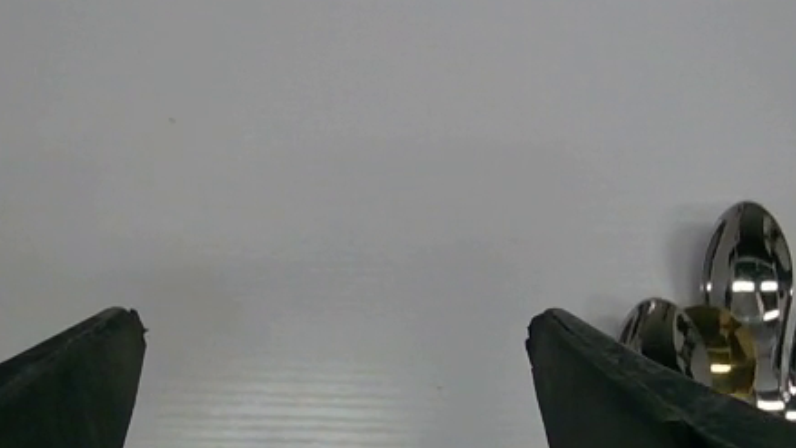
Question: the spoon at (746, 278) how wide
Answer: 3.6 cm

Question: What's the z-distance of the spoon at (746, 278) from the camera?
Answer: 28.5 cm

